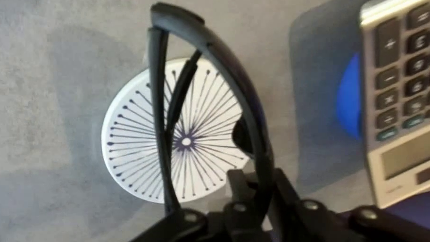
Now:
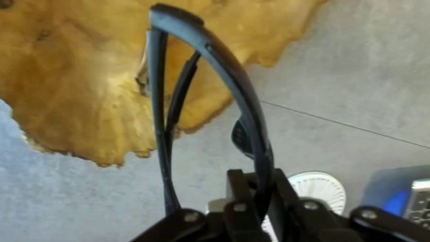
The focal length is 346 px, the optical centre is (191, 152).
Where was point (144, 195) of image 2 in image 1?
out of view
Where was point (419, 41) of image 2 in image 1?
out of view
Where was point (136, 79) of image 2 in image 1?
out of view
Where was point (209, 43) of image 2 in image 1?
moved
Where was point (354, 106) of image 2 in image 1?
out of view
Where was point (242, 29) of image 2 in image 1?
out of view
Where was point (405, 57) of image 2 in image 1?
out of view
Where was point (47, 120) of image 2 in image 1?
out of view
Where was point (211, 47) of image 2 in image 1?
moved
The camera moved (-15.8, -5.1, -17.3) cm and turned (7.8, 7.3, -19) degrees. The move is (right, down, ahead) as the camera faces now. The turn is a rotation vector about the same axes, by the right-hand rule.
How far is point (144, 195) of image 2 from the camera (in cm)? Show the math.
In image 1: out of view, so can't triangulate
Depth: about 34.1 cm
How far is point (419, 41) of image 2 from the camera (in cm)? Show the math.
In image 1: out of view, so can't triangulate
Depth: about 31.9 cm
